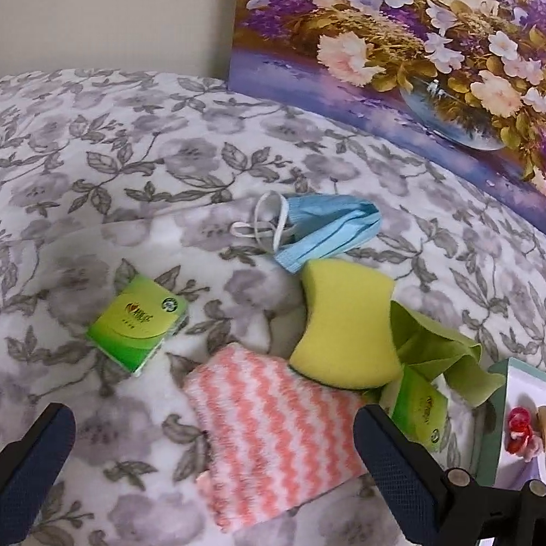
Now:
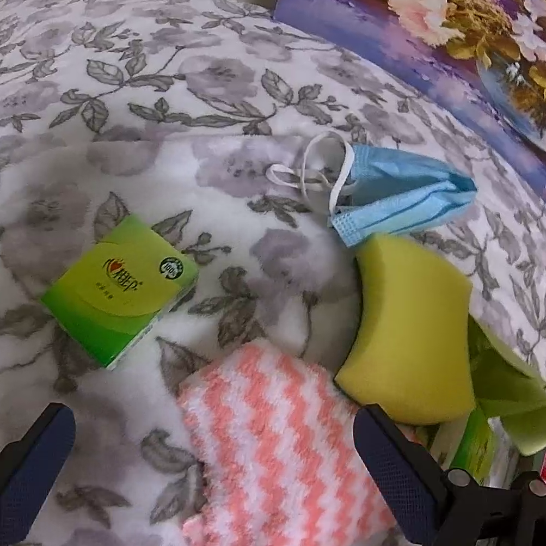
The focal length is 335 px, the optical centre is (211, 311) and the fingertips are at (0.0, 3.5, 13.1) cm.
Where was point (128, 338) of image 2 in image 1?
[146, 352]
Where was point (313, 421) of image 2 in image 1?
[276, 392]
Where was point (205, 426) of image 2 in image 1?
[203, 403]
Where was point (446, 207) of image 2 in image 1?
[360, 229]
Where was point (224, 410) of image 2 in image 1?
[213, 389]
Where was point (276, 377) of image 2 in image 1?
[245, 365]
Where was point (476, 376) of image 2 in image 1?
[414, 353]
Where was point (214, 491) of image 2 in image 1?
[215, 450]
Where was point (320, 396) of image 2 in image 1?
[279, 375]
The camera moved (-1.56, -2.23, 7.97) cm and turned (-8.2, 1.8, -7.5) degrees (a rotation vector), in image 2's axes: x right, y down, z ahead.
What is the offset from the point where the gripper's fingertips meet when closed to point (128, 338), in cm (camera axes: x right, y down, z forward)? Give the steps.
Same point in image 1: (146, 352)
Lens distortion: small
Corrected for the turn = (146, 352) rotated by (8.2, -1.8, 7.5) degrees = (134, 295)
Parallax in y = 295 - 338 = -43 px
Pixels from centre = 295 - 311 = -16 px
Depth = (focal length × move down - pixels from centre × move ahead) / parallax = (335 × (-2.23) - (-16) × 7.97) / (-43) = (-747.05 - (-127.52)) / (-43) = -619.53 / (-43) = 14.4 cm
Right of the camera = (x - centre x) × depth / focal length = (128 - 211) × 14.4 / 335 = -3.6 cm
Down from the camera = (y - centre y) × depth / focal length = (338 - 311) × 14.4 / 335 = 1.2 cm
Offset = (right, down, depth) - fingertips = (-3.6, 1.2, 14.4) - (0.0, 3.5, 13.1) = (-3.6, -2.3, 1.3) cm
Between the fingers? no
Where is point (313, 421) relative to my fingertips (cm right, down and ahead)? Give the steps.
Same point in image 1: (276, 392)
Lens distortion: small
Corrected for the turn = (276, 392) rotated by (8.2, -1.8, 7.5) degrees = (256, 349)
Parallax in y = 349 - 421 = -72 px
Pixels from centre = 349 - 311 = 38 px
Depth = (focal length × move down - pixels from centre × move ahead) / parallax = (335 × (-2.23) - 38 × 7.97) / (-72) = (-747.05 - 302.86) / (-72) = -1049.91 / (-72) = 14.6 cm
Right of the camera ≈ 4.8 cm
Down from the camera ≈ 5.2 cm
Offset = (right, down, depth) - fingertips = (4.8, 5.2, 14.6) - (0.0, 3.5, 13.1) = (4.8, 1.7, 1.5) cm
Between the fingers? no
